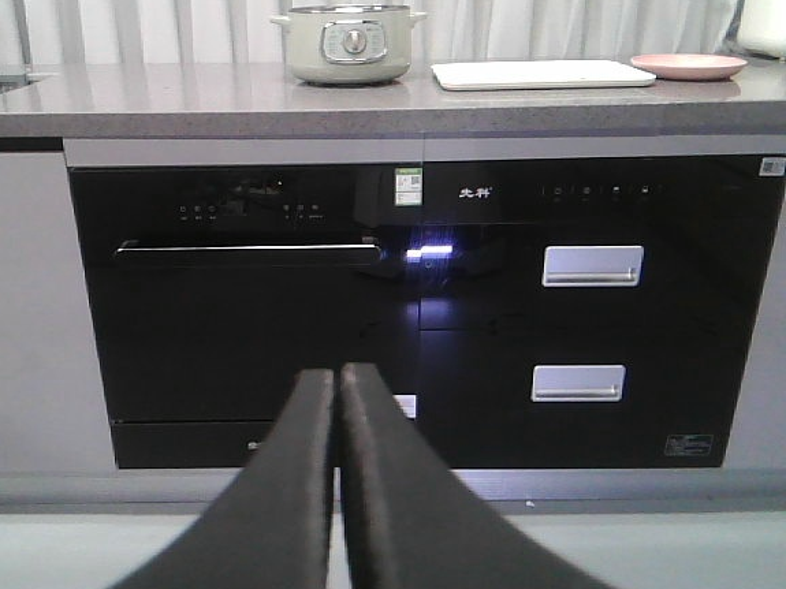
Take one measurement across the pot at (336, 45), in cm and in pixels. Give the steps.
Real size ≈ 23.6 cm
Endpoints: (286, 45), (410, 45)
Size in the image = 410 - 286 = 124 px
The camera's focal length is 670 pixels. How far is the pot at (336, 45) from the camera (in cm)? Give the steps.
Distance = focal length * real size / size in the image = 670 * 23.6 / 124 = 127.5 cm
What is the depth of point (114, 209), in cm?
114.0
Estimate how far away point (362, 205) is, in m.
1.140
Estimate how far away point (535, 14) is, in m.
1.623
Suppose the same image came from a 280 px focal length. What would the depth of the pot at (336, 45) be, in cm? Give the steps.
Distance = focal length * real size / size in the image = 280 * 23.6 / 124 = 53.3 cm
